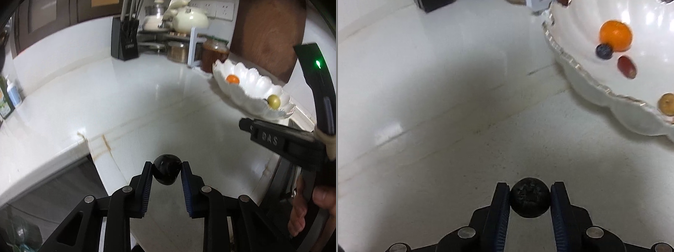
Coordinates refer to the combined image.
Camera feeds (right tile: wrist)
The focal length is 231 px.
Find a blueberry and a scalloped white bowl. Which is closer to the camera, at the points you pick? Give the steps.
Blueberry: pixel (530, 202), depth ≈ 11.5 cm
Scalloped white bowl: pixel (668, 19), depth ≈ 27.7 cm
Depths: 11.5 < 27.7
Closer: blueberry
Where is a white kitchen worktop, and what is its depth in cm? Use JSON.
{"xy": [436, 108], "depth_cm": 25.0}
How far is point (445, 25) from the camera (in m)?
0.412
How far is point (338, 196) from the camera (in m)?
0.180
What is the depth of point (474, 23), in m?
0.397
